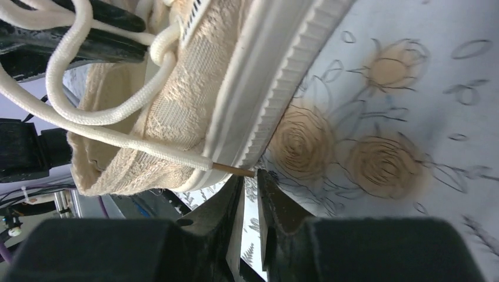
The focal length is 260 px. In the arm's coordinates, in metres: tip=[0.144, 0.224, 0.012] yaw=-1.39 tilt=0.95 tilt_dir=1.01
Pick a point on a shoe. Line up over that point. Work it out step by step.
Shoe: at (236, 47)
Spot straight below the gripper: (260, 171)
Error right in the picture ≈ 0.027 m, after correcting for the viewing angle (in raw pixels, the point is left of the landing spot)
Error up in the picture ≈ 0.067 m
Picture right, in the arm's axes = (cos(yaw), sin(yaw)) = (cos(-1.39), sin(-1.39)) = (0.180, -0.984)
Picture up, in the arm's axes = (-sin(yaw), cos(yaw)) = (0.984, 0.180)
Move = error right × picture right + error up × picture up = 0.027 × (0.180, -0.984) + 0.067 × (0.984, 0.180) = (0.071, -0.015) m
Goal = tip + move = (0.144, 0.224) + (0.071, -0.015) = (0.215, 0.209) m
Length of the move = √(0.071² + (-0.015)²) = 0.073 m
Lined up to begin with (within 0.02 m)? 0.073 ≥ 0.02, so no
